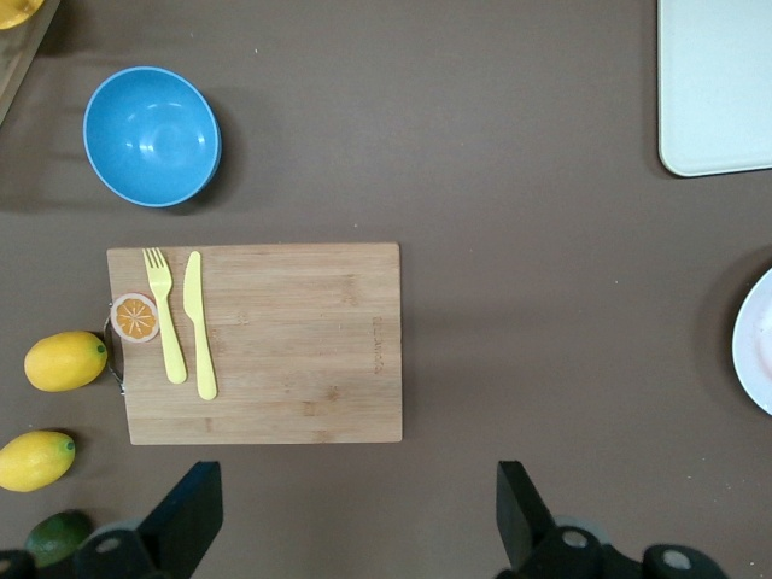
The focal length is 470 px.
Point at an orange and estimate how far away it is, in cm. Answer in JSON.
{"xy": [133, 313], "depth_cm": 52.8}
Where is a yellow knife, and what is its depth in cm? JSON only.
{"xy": [191, 290], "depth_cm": 52.5}
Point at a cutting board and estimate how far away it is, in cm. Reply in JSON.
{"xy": [304, 322], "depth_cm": 53.4}
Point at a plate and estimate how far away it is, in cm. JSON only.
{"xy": [752, 340], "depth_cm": 53.8}
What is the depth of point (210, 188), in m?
0.521
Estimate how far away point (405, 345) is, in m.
0.551
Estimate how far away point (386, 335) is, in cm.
53.7
